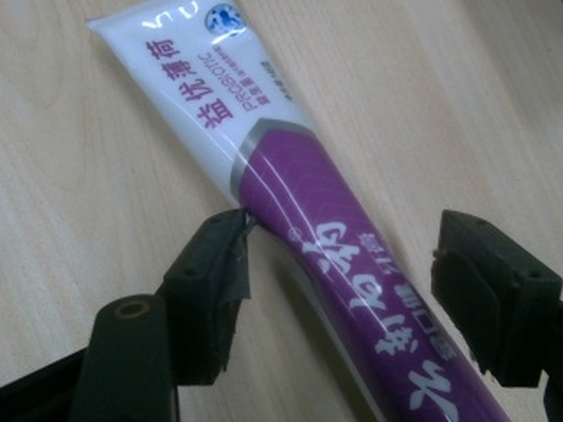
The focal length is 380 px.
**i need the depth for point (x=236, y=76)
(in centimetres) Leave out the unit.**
11.2

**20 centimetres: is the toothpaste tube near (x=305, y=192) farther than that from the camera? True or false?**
False.

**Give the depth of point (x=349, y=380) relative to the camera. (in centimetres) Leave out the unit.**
11.7

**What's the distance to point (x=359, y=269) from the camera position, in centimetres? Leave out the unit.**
9.1

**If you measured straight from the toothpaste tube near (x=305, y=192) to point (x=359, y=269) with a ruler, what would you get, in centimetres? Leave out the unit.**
2.3

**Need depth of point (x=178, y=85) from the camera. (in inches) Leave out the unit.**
4.3

